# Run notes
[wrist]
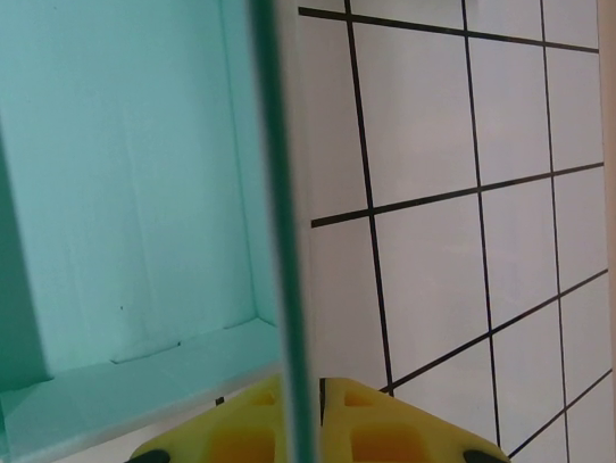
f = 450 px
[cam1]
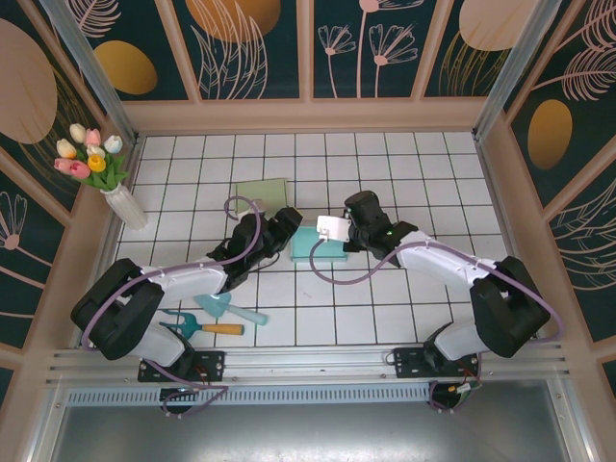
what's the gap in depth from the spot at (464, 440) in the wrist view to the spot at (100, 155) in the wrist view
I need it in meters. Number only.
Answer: 0.097
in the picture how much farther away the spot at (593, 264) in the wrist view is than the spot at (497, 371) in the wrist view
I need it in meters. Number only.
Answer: 0.089
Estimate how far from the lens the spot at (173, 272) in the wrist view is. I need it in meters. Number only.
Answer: 0.180
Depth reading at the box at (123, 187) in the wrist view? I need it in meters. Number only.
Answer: 0.167
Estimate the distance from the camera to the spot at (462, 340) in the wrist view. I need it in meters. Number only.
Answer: 0.290
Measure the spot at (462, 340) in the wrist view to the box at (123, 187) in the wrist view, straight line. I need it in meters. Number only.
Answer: 0.226
